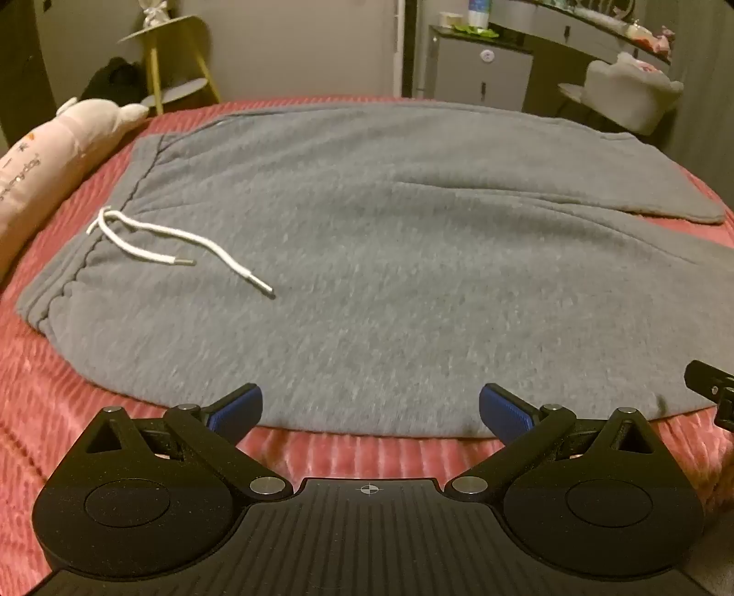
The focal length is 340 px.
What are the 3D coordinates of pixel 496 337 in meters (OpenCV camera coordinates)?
(0.087, 0.022, 0.225)

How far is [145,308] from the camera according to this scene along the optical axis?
0.737ft

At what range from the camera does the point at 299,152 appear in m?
0.394

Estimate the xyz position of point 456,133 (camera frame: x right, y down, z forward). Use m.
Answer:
(0.124, -0.247, 0.440)

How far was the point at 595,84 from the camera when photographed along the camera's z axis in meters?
0.934

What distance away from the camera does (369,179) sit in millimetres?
322

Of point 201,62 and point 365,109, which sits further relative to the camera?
point 201,62

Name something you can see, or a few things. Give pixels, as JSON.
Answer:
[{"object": "pink bedspread", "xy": [69, 413]}]

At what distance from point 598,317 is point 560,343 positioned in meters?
0.055

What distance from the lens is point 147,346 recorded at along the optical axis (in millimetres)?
206

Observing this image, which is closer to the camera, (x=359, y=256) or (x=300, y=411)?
(x=300, y=411)

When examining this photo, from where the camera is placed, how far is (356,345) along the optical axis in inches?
8.55

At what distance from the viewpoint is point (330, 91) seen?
160.3cm

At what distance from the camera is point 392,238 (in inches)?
10.82

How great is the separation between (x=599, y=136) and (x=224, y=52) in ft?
6.057

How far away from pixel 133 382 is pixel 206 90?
6.364ft

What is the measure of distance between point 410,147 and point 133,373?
390 millimetres

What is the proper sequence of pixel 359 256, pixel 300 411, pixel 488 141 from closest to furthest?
pixel 300 411
pixel 359 256
pixel 488 141
